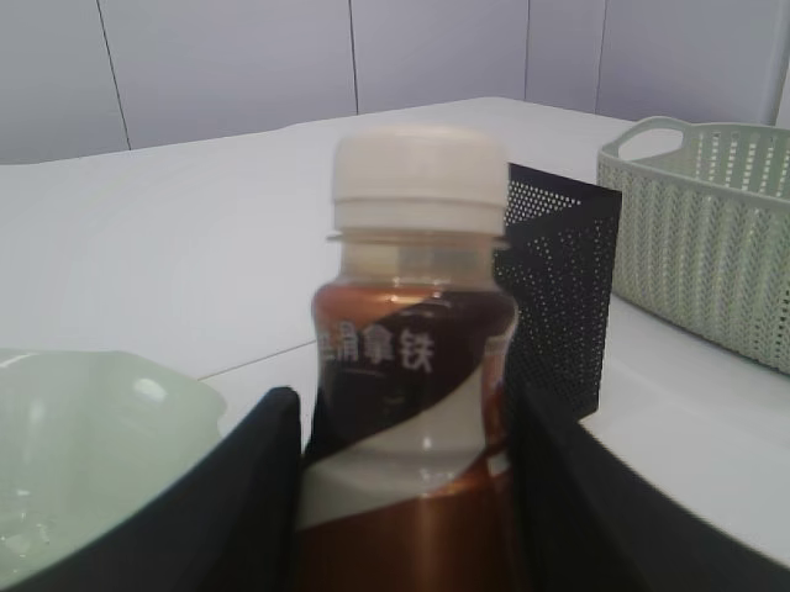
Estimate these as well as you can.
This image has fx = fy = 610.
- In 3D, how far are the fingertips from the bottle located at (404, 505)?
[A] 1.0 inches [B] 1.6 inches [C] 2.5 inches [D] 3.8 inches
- A
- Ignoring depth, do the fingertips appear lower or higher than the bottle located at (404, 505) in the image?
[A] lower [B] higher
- B
